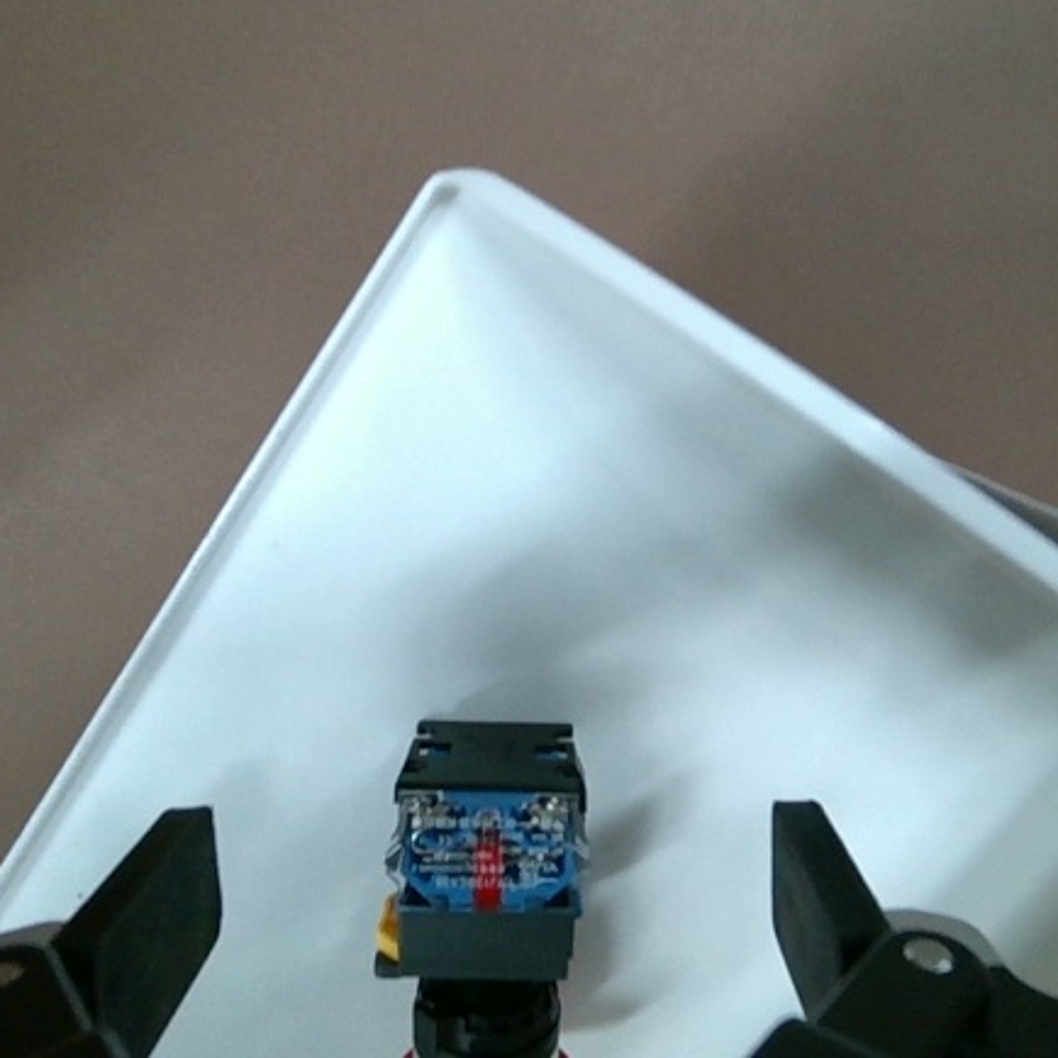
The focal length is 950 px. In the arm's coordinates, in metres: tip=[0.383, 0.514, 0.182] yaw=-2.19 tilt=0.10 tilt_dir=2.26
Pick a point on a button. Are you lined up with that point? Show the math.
Button: pixel (488, 864)
Going straight down, the gripper lands at: (498, 792)
Error right in the image ≈ -0.001 m
Error up in the image ≈ -0.012 m
Image right, in the arm's axes = (cos(yaw), sin(yaw)) = (cos(-2.19), sin(-2.19)) = (-0.580, -0.814)
Image up, in the arm's axes = (-sin(yaw), cos(yaw)) = (0.814, -0.580)
Move = error right × image right + error up × image up = -0.001 × (-0.580, -0.814) + (-0.012) × (0.814, -0.580) = (-0.009, 0.008) m
Target = tip + move = (0.383, 0.514) + (-0.009, 0.008) = (0.374, 0.522) m
Length of the move = √((-0.009)² + 0.008²) = 0.012 m
Lined up (within 0.02 m)? 0.012 < 0.02, so yes
